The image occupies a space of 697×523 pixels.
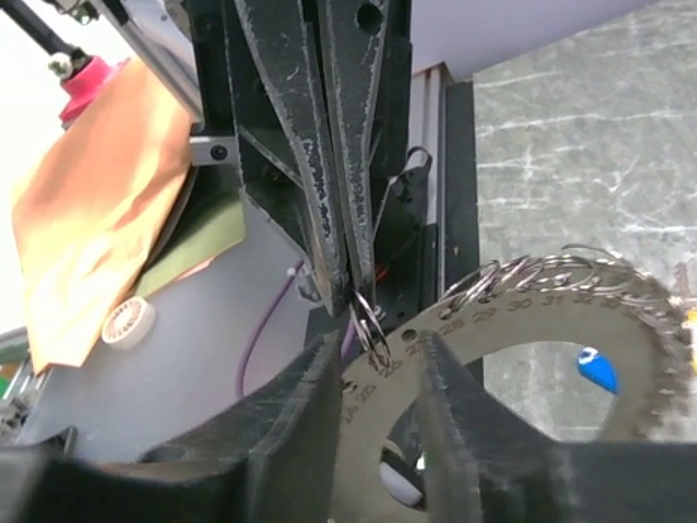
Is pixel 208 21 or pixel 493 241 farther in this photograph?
pixel 493 241

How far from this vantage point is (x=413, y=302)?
49.6 centimetres

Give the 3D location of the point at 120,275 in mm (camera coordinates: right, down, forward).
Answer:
(-276, 18, 744)

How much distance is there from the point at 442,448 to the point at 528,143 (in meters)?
0.529

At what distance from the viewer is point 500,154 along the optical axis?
0.574 m

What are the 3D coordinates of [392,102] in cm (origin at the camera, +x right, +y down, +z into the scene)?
(1.6, -5.5, 20.4)

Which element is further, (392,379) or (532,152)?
(532,152)

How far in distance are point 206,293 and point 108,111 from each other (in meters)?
0.421

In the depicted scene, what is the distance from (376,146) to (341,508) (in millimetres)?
115

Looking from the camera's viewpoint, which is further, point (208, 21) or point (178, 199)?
point (178, 199)

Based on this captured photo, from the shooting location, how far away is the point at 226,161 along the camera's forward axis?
0.218 m

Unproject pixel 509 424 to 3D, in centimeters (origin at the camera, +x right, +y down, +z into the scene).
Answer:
(2.4, 2.4, 8.4)

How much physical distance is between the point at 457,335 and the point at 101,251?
2.287 feet

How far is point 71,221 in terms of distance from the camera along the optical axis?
82.4 centimetres

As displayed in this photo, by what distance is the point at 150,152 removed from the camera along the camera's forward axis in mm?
854

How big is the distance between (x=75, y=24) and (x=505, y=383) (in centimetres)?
125.1

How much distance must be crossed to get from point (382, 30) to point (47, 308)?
67.9 cm

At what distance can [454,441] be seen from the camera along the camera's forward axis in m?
0.079

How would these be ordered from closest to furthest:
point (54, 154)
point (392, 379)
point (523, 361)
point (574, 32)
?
1. point (392, 379)
2. point (523, 361)
3. point (574, 32)
4. point (54, 154)

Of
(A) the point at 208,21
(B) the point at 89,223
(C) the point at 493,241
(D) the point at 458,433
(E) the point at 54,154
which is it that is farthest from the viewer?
(E) the point at 54,154

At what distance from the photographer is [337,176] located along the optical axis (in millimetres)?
156

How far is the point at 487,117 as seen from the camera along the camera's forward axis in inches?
24.55

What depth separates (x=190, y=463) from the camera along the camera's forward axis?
0.068m
